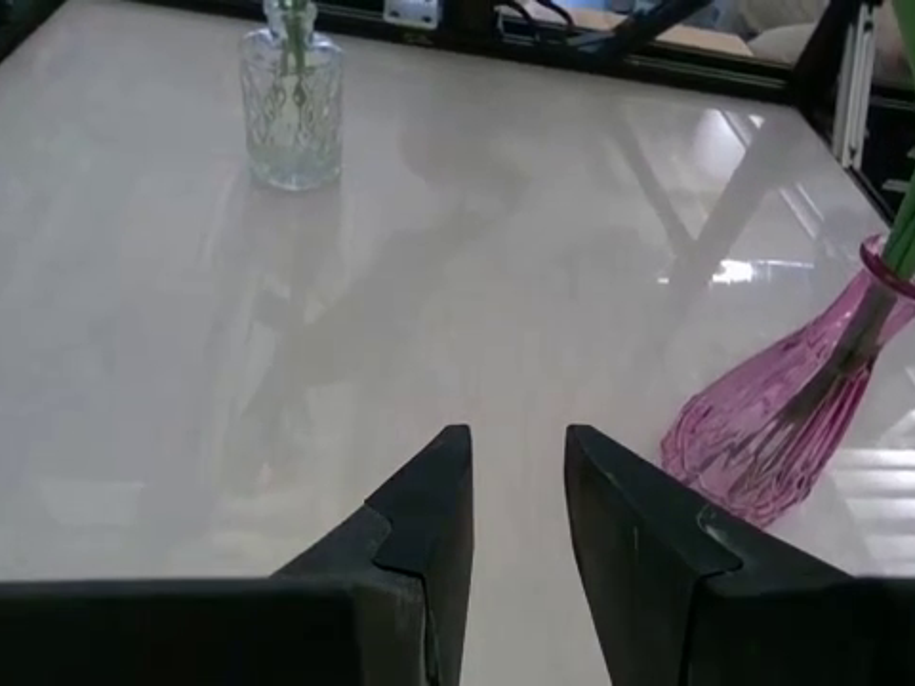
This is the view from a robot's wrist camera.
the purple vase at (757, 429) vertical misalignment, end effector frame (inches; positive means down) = 2.8
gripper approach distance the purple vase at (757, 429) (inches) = 5.7
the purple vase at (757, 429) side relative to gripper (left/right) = right
